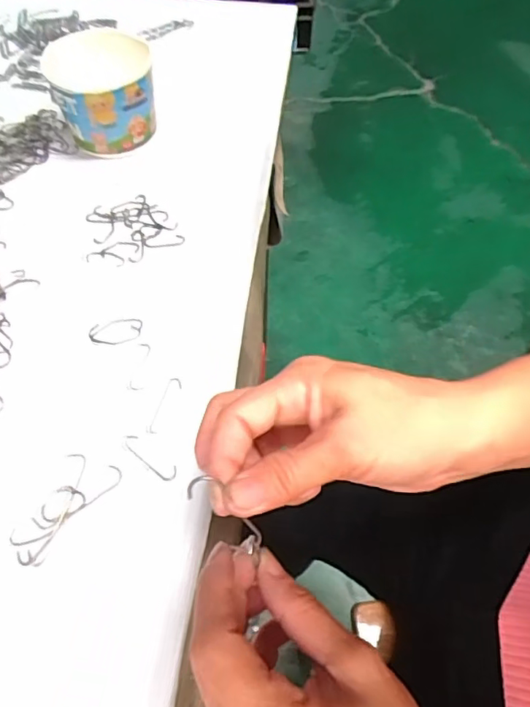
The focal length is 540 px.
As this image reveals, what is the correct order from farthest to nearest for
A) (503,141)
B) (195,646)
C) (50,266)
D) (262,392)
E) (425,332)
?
(503,141) → (425,332) → (50,266) → (262,392) → (195,646)

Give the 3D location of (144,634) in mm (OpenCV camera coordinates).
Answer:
(-67, 155, 299)

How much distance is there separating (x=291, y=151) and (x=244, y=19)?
1.085 meters

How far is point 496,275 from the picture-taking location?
1451 mm

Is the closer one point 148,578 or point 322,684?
point 322,684

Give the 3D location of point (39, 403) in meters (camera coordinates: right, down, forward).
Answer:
(-0.155, 0.034, 0.372)

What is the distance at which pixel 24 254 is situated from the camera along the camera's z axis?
44.2 centimetres

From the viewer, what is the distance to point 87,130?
18.83 inches

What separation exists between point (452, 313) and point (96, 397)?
1163 mm

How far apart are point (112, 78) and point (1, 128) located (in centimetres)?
14.3

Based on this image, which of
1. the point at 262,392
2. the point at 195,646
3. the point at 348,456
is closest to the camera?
the point at 195,646

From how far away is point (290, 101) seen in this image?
1.827 m

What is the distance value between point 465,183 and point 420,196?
0.160 m

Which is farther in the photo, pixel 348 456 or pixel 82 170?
pixel 82 170

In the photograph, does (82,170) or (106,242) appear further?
(82,170)

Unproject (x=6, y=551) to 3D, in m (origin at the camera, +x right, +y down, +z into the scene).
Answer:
(-0.152, 0.117, 0.320)

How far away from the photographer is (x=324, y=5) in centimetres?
210.4

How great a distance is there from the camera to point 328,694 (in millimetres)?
196

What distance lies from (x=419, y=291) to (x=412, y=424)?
1257mm

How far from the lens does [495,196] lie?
5.262 ft

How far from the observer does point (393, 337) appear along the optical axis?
133.7cm

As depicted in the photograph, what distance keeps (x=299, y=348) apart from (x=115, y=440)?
0.950 meters

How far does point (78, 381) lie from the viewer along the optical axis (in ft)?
1.250
